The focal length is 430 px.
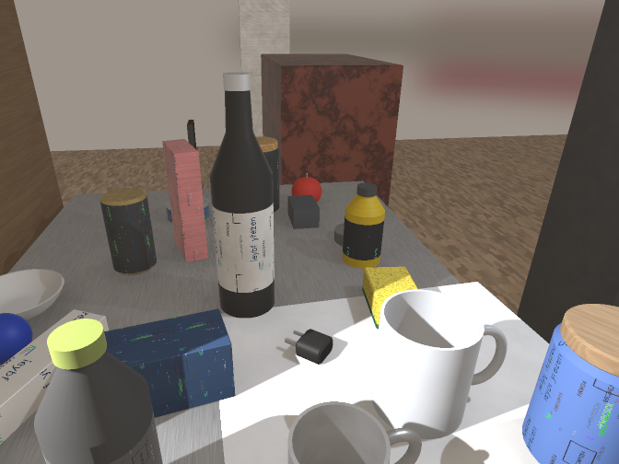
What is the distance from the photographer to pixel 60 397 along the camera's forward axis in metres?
0.243

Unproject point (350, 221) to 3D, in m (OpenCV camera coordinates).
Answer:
(0.063, -0.016, 0.665)

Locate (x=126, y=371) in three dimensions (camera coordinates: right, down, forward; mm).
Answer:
(-117, 90, 270)

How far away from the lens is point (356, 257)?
68.2 cm

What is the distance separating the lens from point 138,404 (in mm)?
266

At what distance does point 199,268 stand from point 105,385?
0.430 meters

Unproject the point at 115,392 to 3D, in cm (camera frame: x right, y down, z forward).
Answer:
(-11.7, 9.7, 25.5)

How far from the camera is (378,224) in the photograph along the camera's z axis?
661 millimetres

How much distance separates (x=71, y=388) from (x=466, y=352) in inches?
11.67

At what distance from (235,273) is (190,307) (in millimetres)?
99

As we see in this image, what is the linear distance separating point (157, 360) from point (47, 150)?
0.735 m

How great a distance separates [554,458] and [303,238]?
500 millimetres

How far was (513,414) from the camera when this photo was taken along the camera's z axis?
17.10 inches

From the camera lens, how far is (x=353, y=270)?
68.3 centimetres

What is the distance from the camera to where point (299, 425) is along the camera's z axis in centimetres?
33.0

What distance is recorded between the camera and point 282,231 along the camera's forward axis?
2.646 feet

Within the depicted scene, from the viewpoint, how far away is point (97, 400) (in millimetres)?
246

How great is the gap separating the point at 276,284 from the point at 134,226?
226 millimetres
